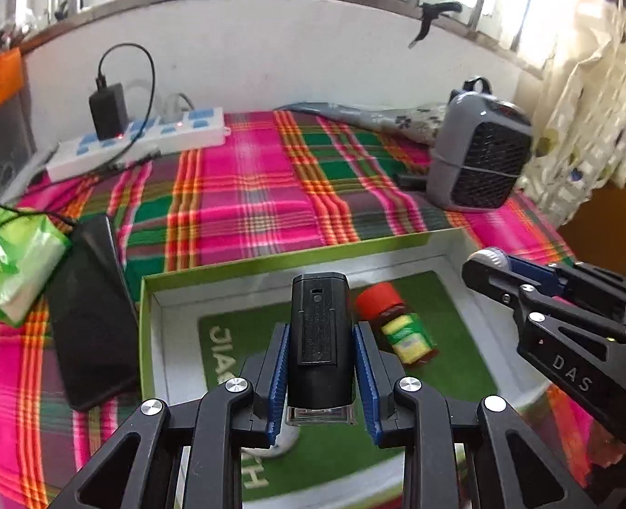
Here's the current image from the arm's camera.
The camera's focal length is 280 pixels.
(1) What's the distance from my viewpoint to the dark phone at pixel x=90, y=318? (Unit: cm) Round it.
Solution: About 15 cm
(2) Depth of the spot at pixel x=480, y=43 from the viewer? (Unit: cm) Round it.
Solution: About 36 cm
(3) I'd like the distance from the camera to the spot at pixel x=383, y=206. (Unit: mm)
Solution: About 263 mm
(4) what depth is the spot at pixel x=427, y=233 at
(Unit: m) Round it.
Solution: About 0.20 m
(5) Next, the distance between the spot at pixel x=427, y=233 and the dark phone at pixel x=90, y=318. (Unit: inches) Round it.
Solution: About 10 in
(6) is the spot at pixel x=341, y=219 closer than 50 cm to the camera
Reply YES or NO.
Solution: YES
